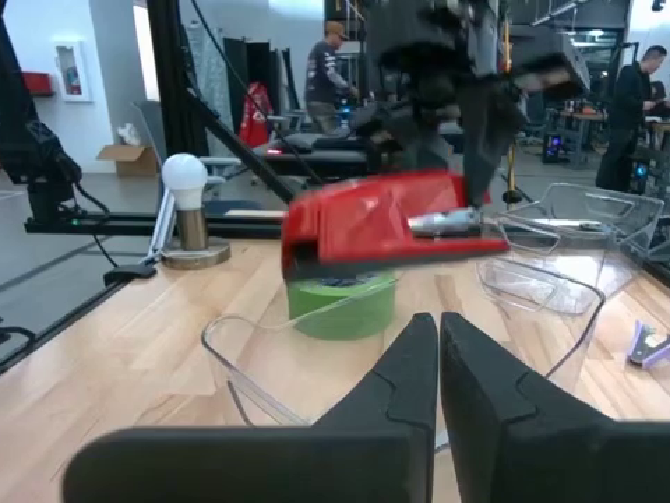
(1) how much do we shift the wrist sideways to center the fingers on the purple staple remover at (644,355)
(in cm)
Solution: right 22.9 cm
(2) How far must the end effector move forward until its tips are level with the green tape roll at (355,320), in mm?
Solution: 322 mm
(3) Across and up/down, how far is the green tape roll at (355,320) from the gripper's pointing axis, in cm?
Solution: left 5.4 cm; down 17.4 cm
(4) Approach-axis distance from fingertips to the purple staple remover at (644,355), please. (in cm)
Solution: 27.9 cm
